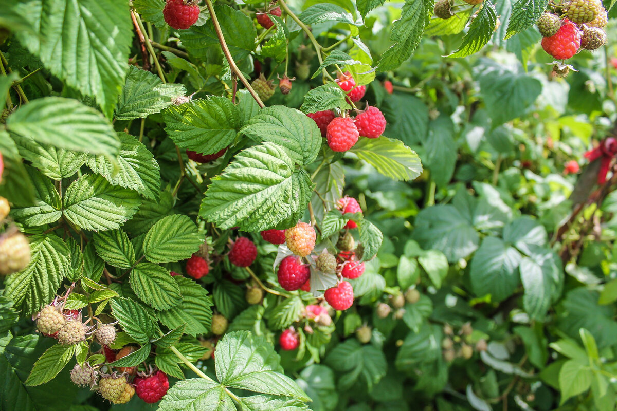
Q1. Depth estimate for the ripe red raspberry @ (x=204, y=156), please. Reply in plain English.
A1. From the lens, the ripe red raspberry @ (x=204, y=156) is about 33.2 cm away.

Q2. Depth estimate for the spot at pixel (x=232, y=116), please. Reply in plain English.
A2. From the lens, the spot at pixel (x=232, y=116) is about 30.4 cm away.

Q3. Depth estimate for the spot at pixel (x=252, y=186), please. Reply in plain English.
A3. From the lens, the spot at pixel (x=252, y=186) is about 26.7 cm away.

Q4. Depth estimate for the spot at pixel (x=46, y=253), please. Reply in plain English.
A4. From the lens, the spot at pixel (x=46, y=253) is about 27.4 cm away.

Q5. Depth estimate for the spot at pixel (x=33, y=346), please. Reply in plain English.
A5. From the lens, the spot at pixel (x=33, y=346) is about 31.4 cm away.

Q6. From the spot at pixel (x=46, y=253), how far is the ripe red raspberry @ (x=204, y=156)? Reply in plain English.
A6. The actual distance between the spot at pixel (x=46, y=253) and the ripe red raspberry @ (x=204, y=156) is close to 11.4 cm.

